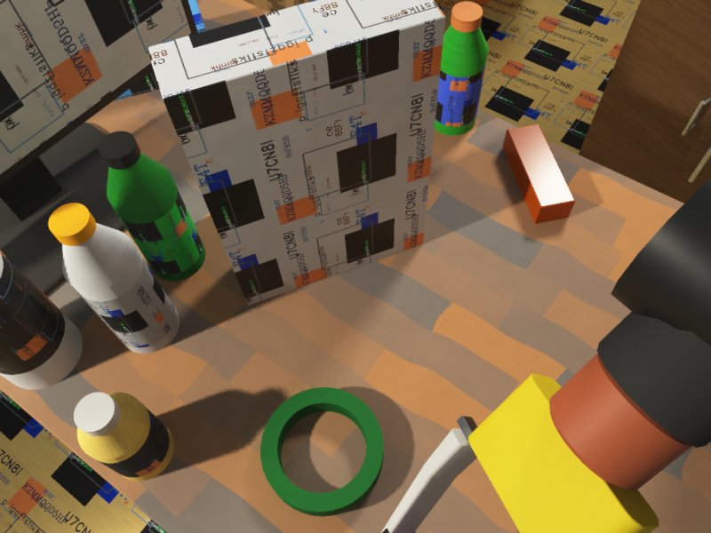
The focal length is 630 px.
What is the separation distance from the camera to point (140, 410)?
49.7cm

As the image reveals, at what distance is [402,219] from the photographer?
1.988 ft

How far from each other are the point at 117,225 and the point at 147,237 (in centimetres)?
11.8

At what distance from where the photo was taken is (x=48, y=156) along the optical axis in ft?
2.394

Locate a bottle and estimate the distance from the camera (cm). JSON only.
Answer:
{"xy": [151, 209], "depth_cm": 54.7}

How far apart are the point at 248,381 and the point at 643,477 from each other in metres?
0.373

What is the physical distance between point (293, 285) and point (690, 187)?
117.6 cm

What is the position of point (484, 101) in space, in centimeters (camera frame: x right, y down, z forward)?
(40.7, -51.9, 198.4)

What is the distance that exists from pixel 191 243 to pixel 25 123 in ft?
0.644

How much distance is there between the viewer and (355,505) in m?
0.532

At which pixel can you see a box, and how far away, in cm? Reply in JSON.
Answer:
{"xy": [309, 133], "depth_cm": 46.1}

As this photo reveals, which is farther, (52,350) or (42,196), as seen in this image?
(42,196)

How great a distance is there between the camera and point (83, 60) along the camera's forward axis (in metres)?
0.623

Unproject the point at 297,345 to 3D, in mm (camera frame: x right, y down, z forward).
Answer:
(-56, 76, 609)

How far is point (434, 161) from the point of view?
717 millimetres

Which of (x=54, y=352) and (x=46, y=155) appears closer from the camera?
(x=54, y=352)

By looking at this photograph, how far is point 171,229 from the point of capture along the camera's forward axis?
1.912 feet

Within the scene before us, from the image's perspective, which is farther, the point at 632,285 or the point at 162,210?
the point at 162,210

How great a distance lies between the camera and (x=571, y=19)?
216.2cm
